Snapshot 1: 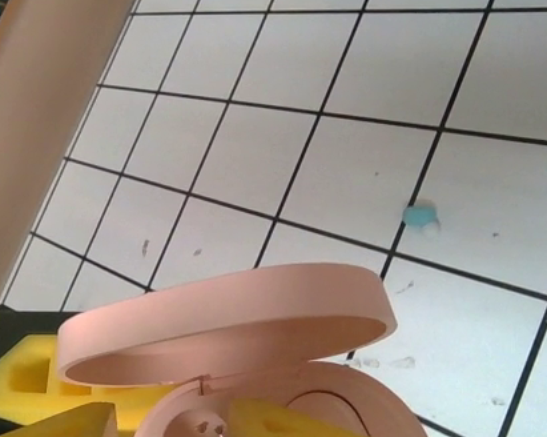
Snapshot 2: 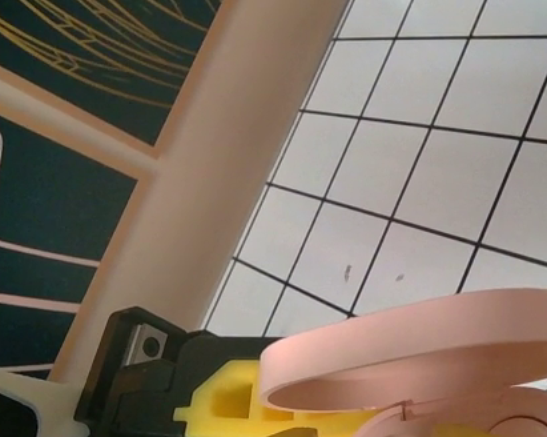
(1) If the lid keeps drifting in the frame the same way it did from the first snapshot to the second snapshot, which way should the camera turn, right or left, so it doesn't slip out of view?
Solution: right
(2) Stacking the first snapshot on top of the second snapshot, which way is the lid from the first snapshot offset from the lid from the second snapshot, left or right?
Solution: left
